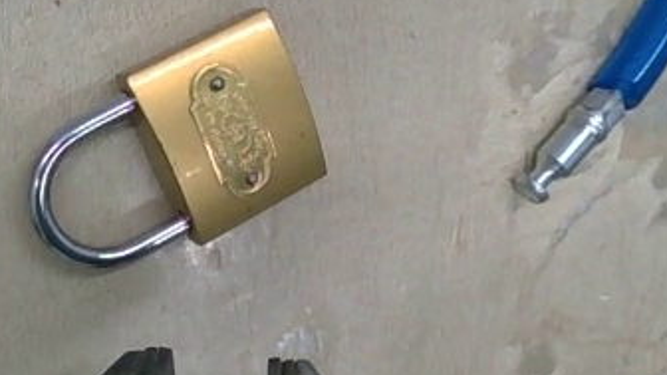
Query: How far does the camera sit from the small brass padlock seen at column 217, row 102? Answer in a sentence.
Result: The distance from the camera to the small brass padlock seen at column 217, row 102 is 159 mm.
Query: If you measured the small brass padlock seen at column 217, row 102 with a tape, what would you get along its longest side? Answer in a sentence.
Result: The estimated length of the small brass padlock seen at column 217, row 102 is 57 mm.
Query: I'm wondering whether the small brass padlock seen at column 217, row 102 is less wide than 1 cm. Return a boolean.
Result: False
